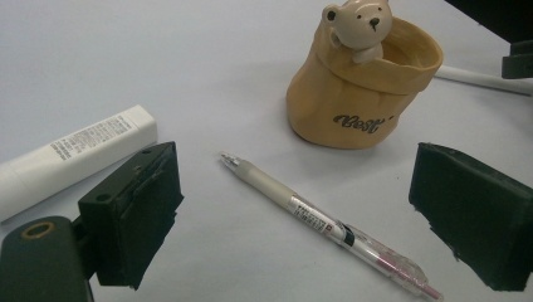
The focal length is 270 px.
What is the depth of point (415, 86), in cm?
16.1
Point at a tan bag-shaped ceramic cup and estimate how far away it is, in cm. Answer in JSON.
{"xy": [361, 88], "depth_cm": 16.0}
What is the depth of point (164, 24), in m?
0.27
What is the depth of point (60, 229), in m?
0.06
